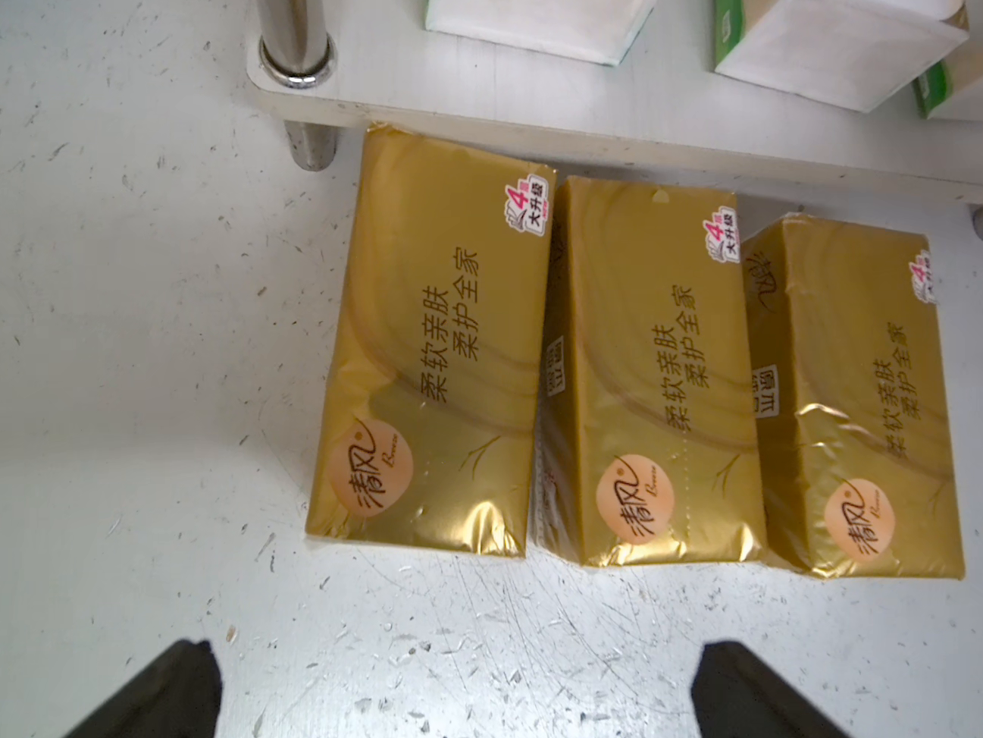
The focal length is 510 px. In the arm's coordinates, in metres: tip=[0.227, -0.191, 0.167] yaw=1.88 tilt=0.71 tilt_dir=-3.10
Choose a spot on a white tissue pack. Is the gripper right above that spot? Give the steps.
White tissue pack: at (837, 3)
Spot straight below the gripper: (385, 561)
Gap right in the image ≈ 0.165 m
Gap up in the image ≈ 0.213 m
Image right, in the arm's axes = (cos(yaw), sin(yaw)) = (cos(1.88), sin(1.88)) = (-0.304, 0.953)
Image up, in the arm's axes = (-sin(yaw), cos(yaw)) = (-0.953, -0.304)
Move = gap right × image right + gap up × image up = 0.165 × (-0.304, 0.953) + 0.213 × (-0.953, -0.304) = (-0.253, 0.092) m
Target = tip + move = (0.227, -0.191) + (-0.253, 0.092) = (-0.026, -0.099) m
Length of the move = √((-0.253)² + 0.092²) = 0.269 m
Lined up (within 0.02 m)? 0.269 ≥ 0.02, so no
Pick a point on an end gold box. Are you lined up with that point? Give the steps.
End gold box: at (842, 287)
Spot straight below the gripper: (385, 561)
Gap right in the image ≈ 0.198 m
Gap up in the image ≈ 0.117 m
Image right, in the arm's axes = (cos(yaw), sin(yaw)) = (cos(1.88), sin(1.88)) = (-0.304, 0.953)
Image up, in the arm's axes = (-sin(yaw), cos(yaw)) = (-0.953, -0.304)
Move = gap right × image right + gap up × image up = 0.198 × (-0.304, 0.953) + 0.117 × (-0.953, -0.304) = (-0.172, 0.153) m
Target = tip + move = (0.227, -0.191) + (-0.172, 0.153) = (0.055, -0.038) m
Length of the move = √((-0.172)² + 0.153²) = 0.230 m
Lined up (within 0.02 m)? 0.230 ≥ 0.02, so no
